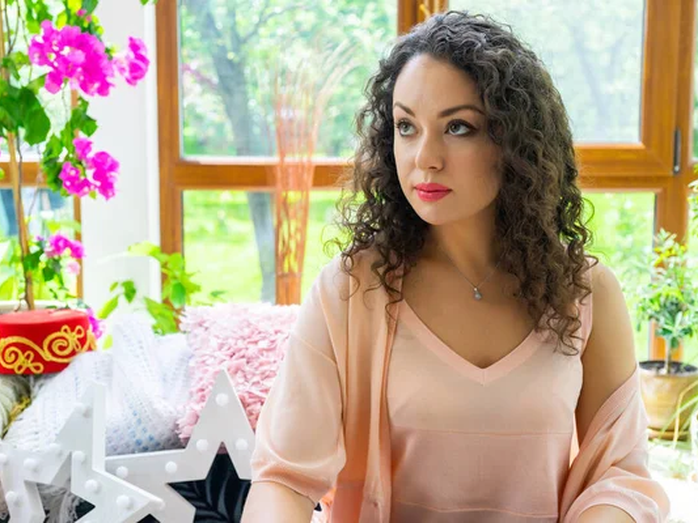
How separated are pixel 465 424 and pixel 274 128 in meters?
1.80

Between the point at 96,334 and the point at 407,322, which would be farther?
the point at 96,334

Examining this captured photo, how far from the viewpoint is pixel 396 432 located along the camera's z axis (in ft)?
4.12

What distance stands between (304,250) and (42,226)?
2.73 ft

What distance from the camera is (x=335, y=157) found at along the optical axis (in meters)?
2.91

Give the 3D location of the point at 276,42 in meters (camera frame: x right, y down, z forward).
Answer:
(-0.24, -0.72, 2.85)

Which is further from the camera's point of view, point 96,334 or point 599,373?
point 96,334

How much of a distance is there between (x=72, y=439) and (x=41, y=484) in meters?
0.19

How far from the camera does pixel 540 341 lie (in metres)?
1.26

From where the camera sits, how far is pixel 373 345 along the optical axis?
1271 mm

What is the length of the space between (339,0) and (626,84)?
3.30 ft

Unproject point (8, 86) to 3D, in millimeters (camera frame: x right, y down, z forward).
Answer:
(-759, -390, 1938)

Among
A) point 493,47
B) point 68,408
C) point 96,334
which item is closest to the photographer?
point 493,47

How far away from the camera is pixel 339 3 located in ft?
9.34

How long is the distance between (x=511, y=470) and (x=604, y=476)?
135mm

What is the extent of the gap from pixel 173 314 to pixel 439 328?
1.43 m

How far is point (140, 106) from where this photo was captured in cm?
269

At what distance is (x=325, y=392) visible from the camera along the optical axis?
1.25 m

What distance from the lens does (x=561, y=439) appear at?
4.11 ft

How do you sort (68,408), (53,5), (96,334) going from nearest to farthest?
(68,408), (96,334), (53,5)

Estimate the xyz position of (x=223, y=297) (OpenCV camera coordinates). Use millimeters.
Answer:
(-433, 124, 2998)

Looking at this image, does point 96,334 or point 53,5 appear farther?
point 53,5

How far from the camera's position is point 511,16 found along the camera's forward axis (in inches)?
113
